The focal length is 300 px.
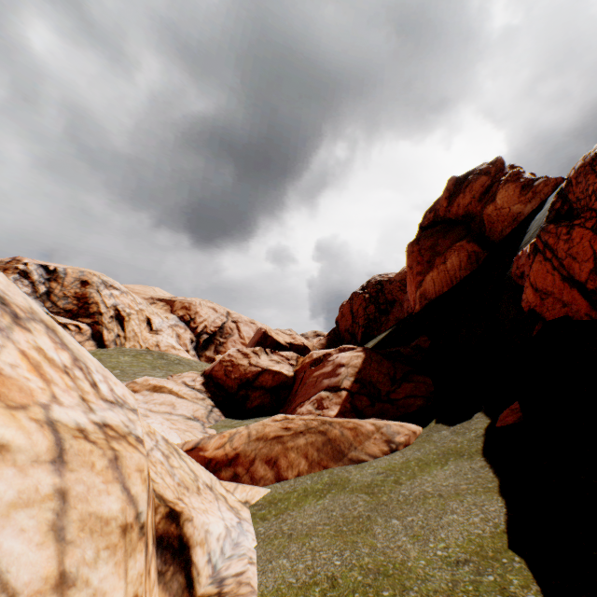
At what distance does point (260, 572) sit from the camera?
4.64m

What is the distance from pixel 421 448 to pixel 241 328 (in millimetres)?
65774

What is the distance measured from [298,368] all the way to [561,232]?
15136 millimetres

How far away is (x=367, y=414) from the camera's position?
12172 mm

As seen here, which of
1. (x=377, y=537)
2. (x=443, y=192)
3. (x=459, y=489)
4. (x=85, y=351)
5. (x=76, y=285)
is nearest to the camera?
(x=85, y=351)

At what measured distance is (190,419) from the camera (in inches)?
607

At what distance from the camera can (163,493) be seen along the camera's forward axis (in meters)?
4.45

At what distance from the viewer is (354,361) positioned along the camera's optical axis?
15.3m

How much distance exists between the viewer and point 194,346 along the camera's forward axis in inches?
2404

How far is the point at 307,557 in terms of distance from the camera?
4781mm

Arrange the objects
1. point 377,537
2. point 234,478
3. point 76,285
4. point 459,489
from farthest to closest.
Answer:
point 76,285 > point 234,478 > point 459,489 > point 377,537

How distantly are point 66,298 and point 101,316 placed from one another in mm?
4477

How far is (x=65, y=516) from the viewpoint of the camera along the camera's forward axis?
2.19m

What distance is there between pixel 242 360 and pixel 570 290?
56.2 ft

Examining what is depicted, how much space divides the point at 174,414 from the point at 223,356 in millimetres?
5866

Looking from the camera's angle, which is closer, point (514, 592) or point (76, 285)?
point (514, 592)

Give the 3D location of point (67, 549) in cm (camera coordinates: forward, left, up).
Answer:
(211, 163, -177)

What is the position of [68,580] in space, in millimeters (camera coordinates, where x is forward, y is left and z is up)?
(2033, 1566, -1922)

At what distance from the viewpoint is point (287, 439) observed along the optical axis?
28.7 ft

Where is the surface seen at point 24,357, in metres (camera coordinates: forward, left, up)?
(2.76, 2.53, -0.55)

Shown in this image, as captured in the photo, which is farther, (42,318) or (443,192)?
(443,192)

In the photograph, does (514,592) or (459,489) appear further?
(459,489)

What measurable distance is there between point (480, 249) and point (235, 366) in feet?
60.8
